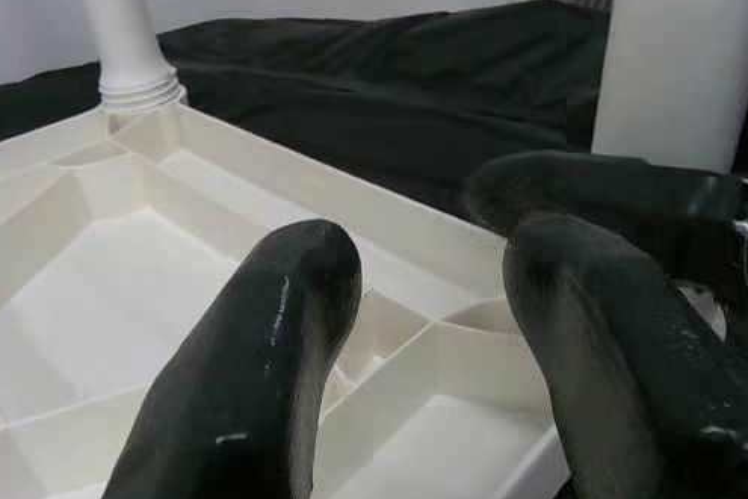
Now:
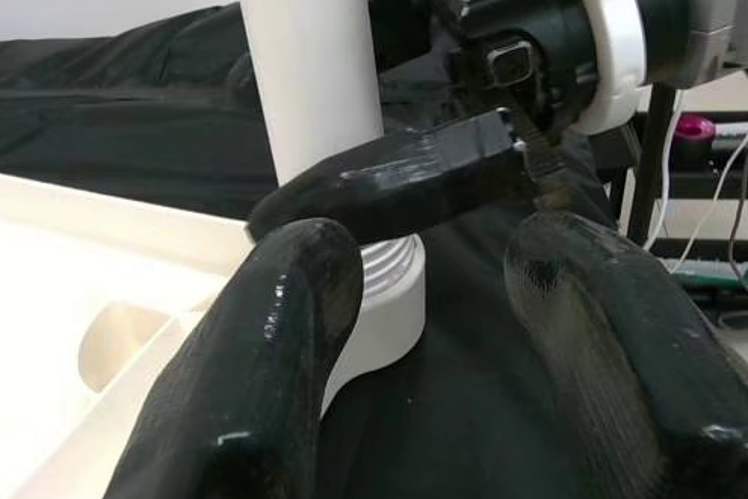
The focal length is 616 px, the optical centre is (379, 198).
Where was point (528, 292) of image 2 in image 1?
on the gripper
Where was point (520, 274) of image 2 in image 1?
on the gripper
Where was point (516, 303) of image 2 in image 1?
on the gripper
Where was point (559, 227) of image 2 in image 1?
on the gripper
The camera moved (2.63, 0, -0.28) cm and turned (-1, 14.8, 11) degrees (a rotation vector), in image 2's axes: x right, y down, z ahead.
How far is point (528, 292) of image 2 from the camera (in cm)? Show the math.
In image 1: it moves with the camera, so can't triangulate
Depth by eye ≈ 9.4 cm
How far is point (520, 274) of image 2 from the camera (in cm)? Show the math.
In image 1: it moves with the camera, so can't triangulate
Depth by eye ≈ 9.7 cm
